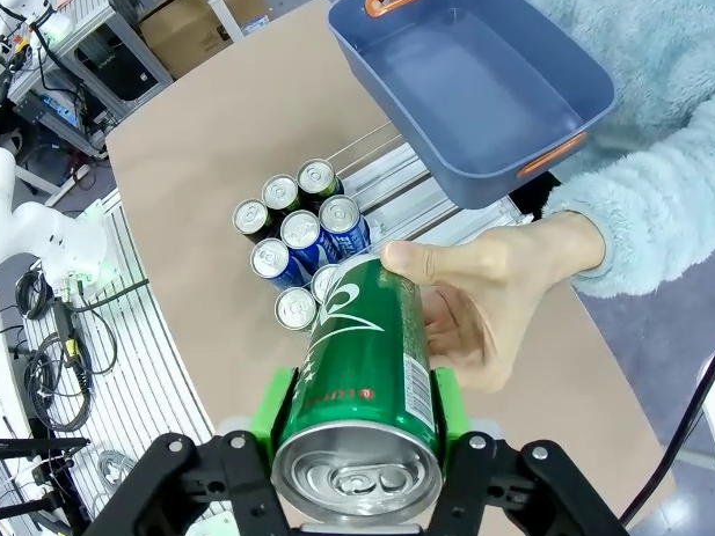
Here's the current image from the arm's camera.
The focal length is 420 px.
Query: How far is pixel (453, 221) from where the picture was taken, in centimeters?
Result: Maybe 63.0 centimeters.
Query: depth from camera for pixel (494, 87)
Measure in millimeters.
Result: The camera is 429 millimeters from pixel (494, 87).
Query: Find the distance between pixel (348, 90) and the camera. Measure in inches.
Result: 28.5 inches or so.
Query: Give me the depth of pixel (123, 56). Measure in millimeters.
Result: Around 1740 millimeters.
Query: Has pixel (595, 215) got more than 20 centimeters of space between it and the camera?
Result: Yes.
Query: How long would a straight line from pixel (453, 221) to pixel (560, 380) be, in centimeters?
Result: Roughly 29.2 centimeters.
